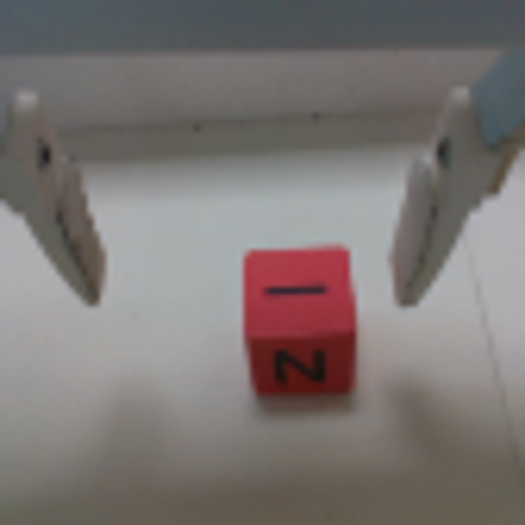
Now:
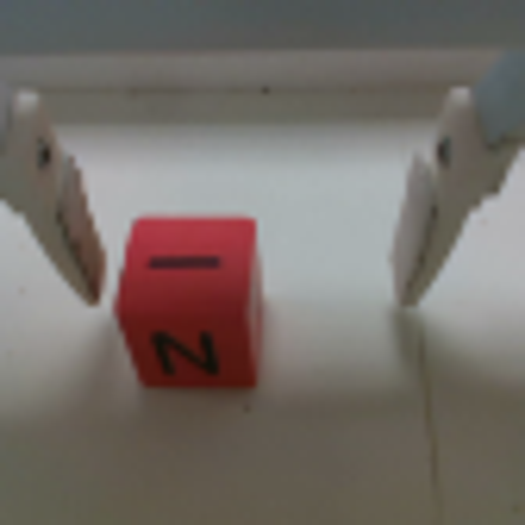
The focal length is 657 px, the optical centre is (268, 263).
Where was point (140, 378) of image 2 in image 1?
[256, 388]
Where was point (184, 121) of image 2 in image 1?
[248, 153]
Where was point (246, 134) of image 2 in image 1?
[307, 162]
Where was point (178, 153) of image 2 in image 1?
[248, 183]
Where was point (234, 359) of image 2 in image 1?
[340, 369]
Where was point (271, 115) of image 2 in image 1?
[327, 143]
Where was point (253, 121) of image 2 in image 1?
[311, 150]
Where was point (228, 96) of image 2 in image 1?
[284, 127]
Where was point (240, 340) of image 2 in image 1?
[348, 353]
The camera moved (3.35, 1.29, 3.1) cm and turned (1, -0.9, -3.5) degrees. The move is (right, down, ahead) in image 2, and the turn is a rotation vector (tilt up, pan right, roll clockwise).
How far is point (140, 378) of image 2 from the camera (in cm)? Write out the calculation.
Same point in image 1: (256, 388)
Lens distortion: small
With the camera's turn undone = (256, 388) rotated by (-1, 0.9, 3.5) degrees = (258, 399)
Shift in x = 258 - 140 = 118 px
Pixels from centre = 258 - 268 = -10 px
Depth = (focal length * move right - pixels from centre * move ahead) / shift = (657 * 3.35 - (-10) * 3.1) / 118 = (2200.95 - (-31)) / 118 = 2231.95 / 118 = 18.9 cm
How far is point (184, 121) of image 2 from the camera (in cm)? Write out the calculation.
Same point in image 1: (248, 153)
Lens distortion: small
With the camera's turn undone = (248, 153) rotated by (-1, 0.9, 3.5) degrees = (265, 164)
Shift in x = 265 - 184 = 81 px
Pixels from centre = 265 - 268 = -3 px
Depth = (focal length * move right - pixels from centre * move ahead) / shift = (657 * 3.35 - (-3) * 3.1) / 81 = (2200.95 - (-9.3)) / 81 = 2210.25 / 81 = 27.3 cm
